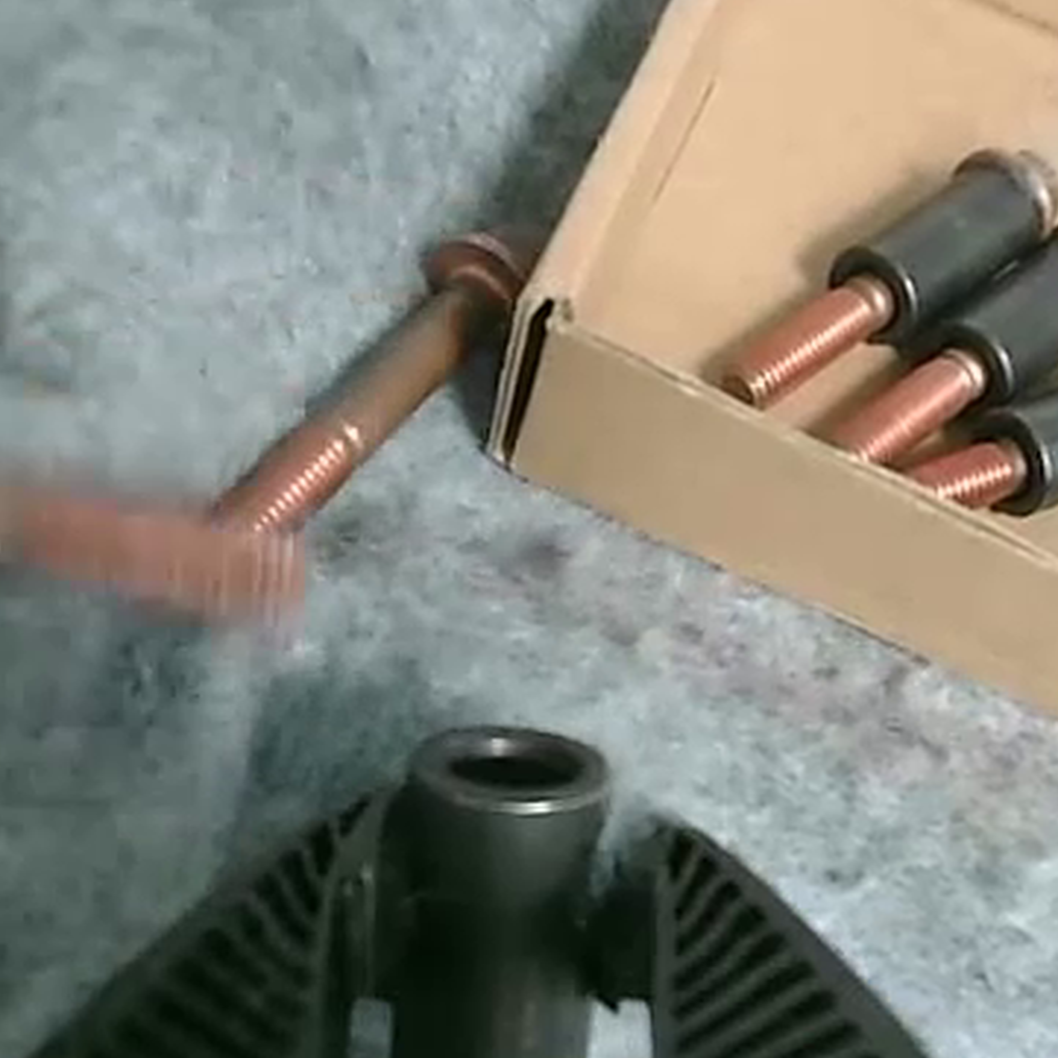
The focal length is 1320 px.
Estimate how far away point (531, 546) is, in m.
0.196
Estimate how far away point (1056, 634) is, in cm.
18.6
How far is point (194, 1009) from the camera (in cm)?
9.1
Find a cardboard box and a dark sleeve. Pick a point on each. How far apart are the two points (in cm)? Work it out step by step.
Cardboard box: at (921, 567), depth: about 18.4 cm
Dark sleeve: at (487, 965), depth: about 11.2 cm
Gap in the image plane: about 6.6 cm
Depth gap = 18.4 - 11.2 = 7.2 cm
Straight-line distance = sqrt(gap in the image plane^2 + depth gap^2) = sqrt(6.6^2 + 7.2^2) = 9.8 cm
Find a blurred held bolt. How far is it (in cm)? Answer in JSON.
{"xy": [45, 537], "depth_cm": 17.5}
